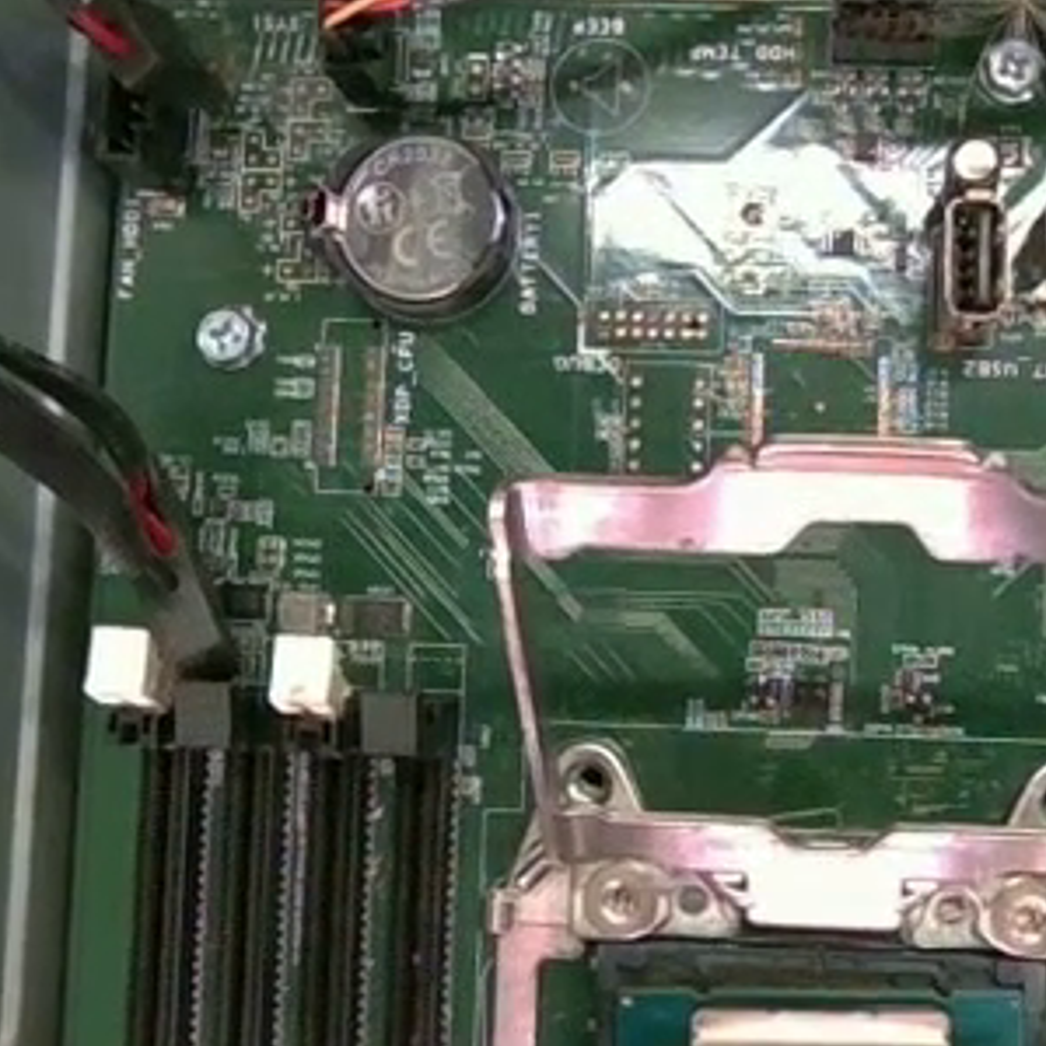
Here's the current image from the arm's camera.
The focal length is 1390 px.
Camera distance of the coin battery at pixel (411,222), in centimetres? 16.4cm
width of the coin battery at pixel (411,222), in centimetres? 2.4cm
